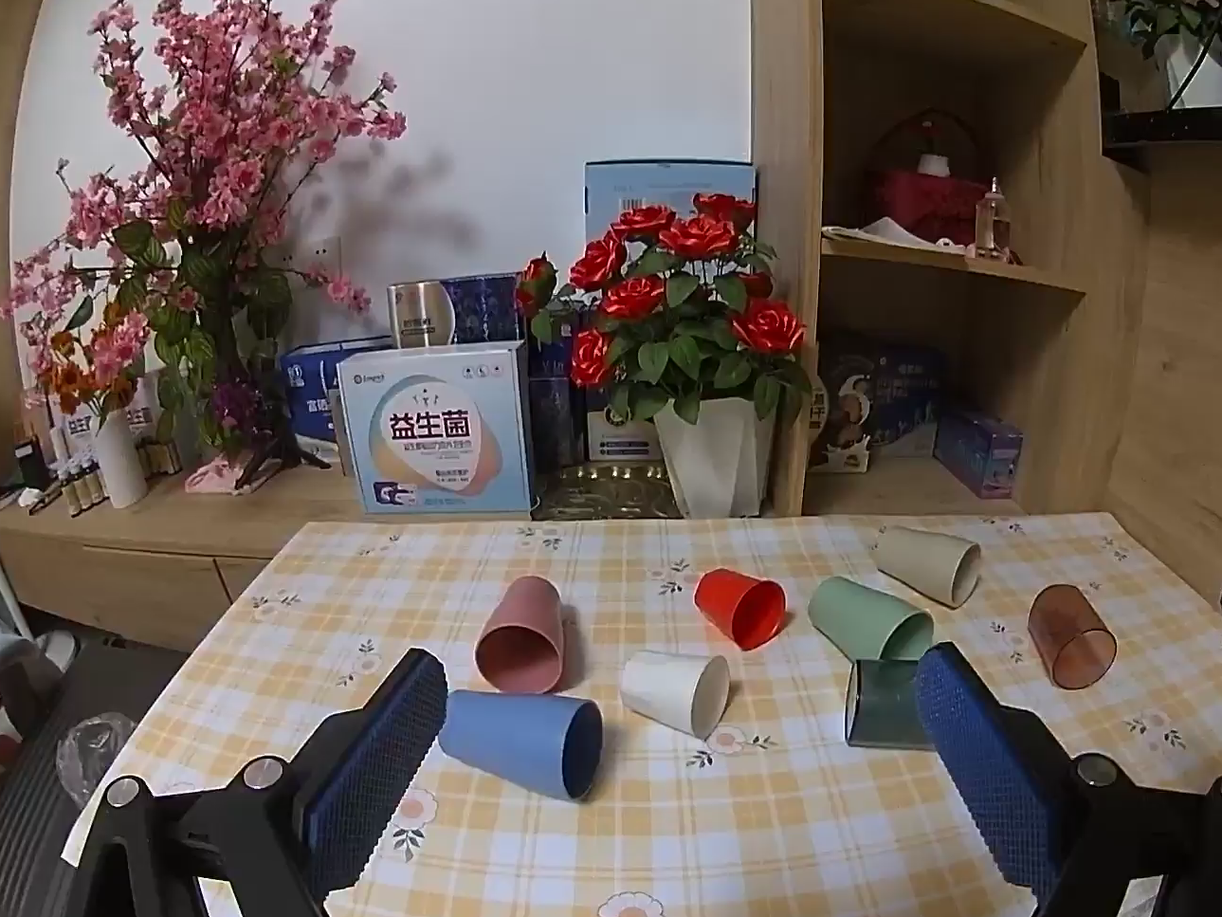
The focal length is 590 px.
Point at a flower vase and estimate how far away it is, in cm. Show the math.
Position in the image: (720, 457)
Endpoints: (665, 463), (768, 454)
Size in the image = √((768 - 665)² + (463 - 454)²) = 103 px
Real size ≈ 13.0 cm
Depth = focal length × real size / size in the image = 590 × 13.0 / 103 = 74.5 cm
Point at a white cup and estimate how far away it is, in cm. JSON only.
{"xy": [673, 688], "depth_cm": 38.9}
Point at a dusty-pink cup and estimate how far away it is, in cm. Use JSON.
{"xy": [520, 650], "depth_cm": 46.0}
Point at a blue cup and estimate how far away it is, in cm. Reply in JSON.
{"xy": [541, 744], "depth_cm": 32.3}
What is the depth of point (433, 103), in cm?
79.8
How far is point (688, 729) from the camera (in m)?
0.389
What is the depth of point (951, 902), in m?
0.259
